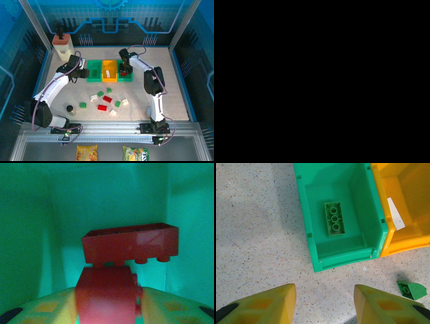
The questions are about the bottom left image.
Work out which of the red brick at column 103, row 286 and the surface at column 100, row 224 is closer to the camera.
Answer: The red brick at column 103, row 286
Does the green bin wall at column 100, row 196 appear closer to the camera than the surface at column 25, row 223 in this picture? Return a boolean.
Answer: False
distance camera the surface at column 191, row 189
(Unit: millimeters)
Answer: About 77 millimeters
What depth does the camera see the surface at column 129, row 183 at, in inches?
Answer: About 4.2 inches
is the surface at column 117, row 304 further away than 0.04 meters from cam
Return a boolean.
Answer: True
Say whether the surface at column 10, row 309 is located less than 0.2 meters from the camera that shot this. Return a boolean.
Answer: True
